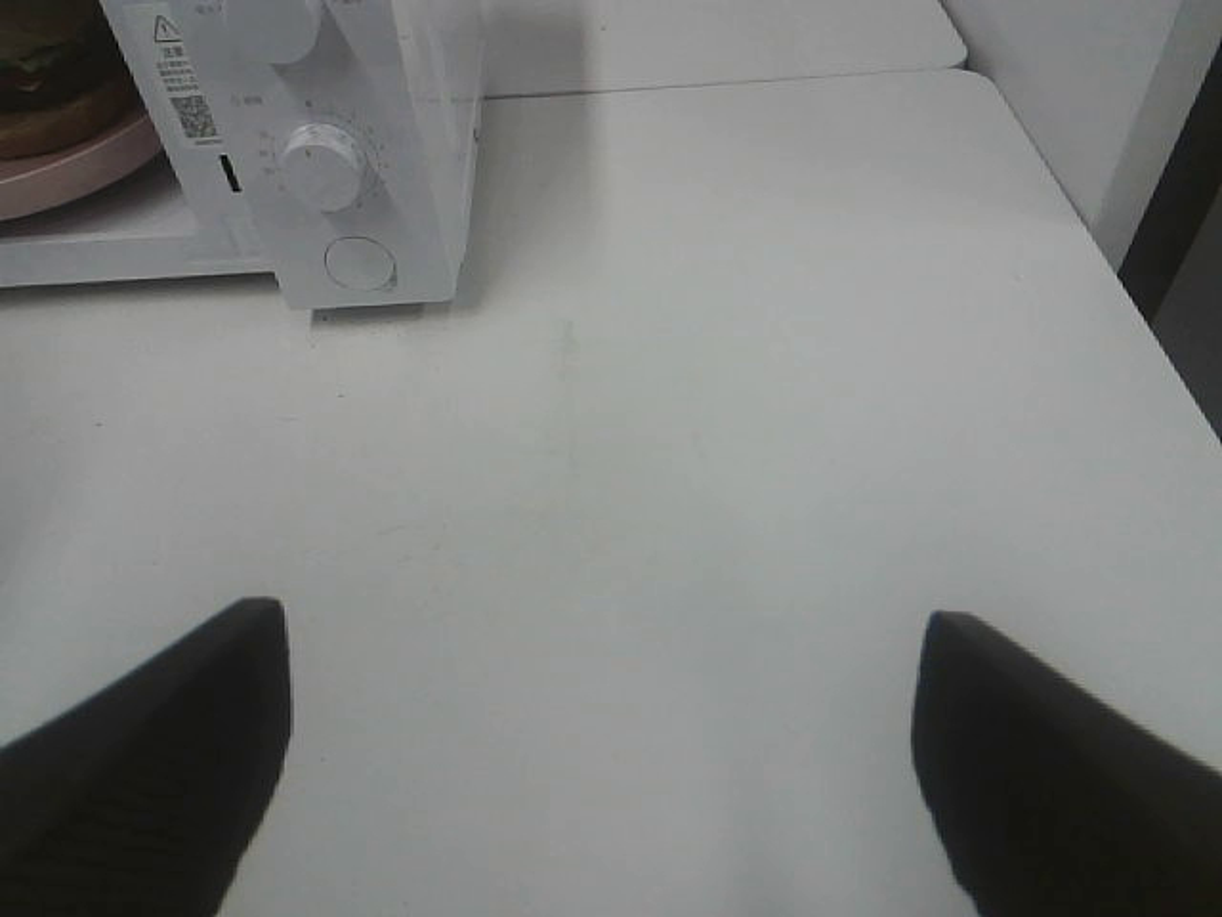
Which side of the burger, right or left from the camera's view, can a gripper come in from sideways with no risk of bumping the round button located at (358, 262)?
left
Slicing the image top to bottom at a point between the burger and the round button located at (358, 262), would the burger be in the right or left half?
left
Someone directly in front of the camera, looking back at it, wants to face the glossy round pink plate located at (41, 182). Should they turn left or right?
right
Hit the glossy round pink plate located at (41, 182) from its left side, as seen in the image: would it move toward the picture's middle?
yes
